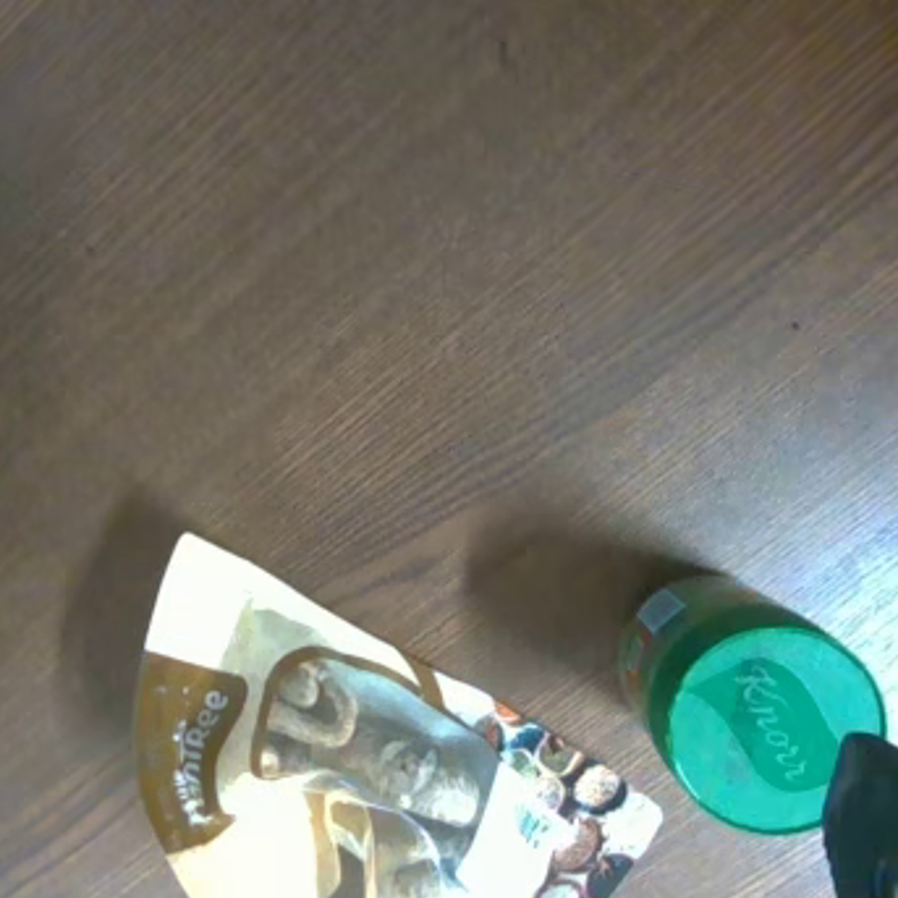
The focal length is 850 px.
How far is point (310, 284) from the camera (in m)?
0.340
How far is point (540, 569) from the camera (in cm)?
34.0
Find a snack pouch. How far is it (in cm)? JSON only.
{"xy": [323, 750], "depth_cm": 31.3}
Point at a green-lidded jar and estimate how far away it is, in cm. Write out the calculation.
Location: (752, 692)
Edge pixels: (681, 782), (800, 616)
Size in the image = √((800 − 681)² + (782 − 616)²) = 204 px
Physical size ≈ 6.2 cm
Depth = focal length × physical size / size in the image = 850 × 6.2 / 204 = 25.8 cm
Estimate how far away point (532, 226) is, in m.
0.332
